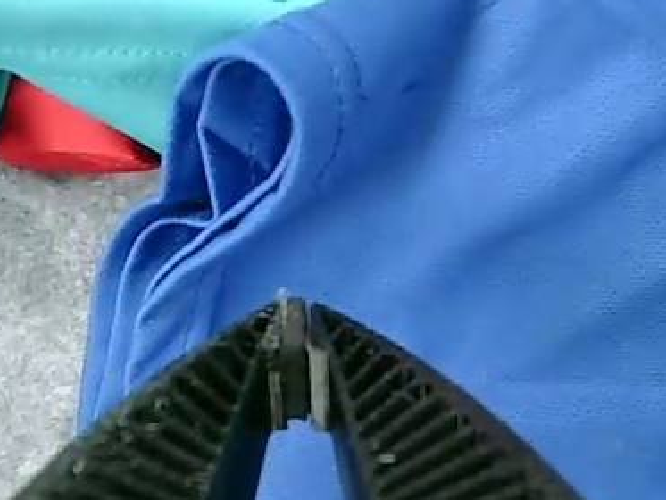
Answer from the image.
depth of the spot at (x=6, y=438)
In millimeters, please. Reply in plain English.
The camera is separated from the spot at (x=6, y=438) by 198 mm.
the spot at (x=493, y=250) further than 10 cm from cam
Yep.
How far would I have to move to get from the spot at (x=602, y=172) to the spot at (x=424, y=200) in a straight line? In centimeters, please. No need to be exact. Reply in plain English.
The spot at (x=602, y=172) and the spot at (x=424, y=200) are 4 cm apart.
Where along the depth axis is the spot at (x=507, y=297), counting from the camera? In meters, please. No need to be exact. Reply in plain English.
The spot at (x=507, y=297) sits 0.19 m from the camera.
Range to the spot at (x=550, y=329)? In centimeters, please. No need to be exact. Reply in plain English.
The range from the camera to the spot at (x=550, y=329) is 19 cm.
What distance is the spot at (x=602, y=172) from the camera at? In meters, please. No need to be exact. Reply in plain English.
Looking through the camera, the spot at (x=602, y=172) is about 0.19 m away.
